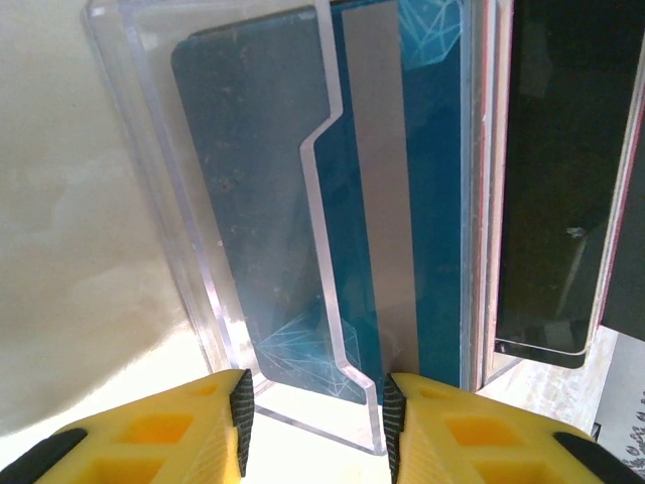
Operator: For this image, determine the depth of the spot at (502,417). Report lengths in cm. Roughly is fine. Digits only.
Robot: 7
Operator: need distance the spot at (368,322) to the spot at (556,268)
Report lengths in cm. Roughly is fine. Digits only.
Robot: 4
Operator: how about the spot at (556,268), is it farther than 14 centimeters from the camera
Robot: No.
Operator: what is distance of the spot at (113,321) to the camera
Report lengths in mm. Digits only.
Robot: 90
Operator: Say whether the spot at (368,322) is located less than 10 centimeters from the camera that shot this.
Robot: Yes.
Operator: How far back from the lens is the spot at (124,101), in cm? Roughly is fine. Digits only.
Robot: 8
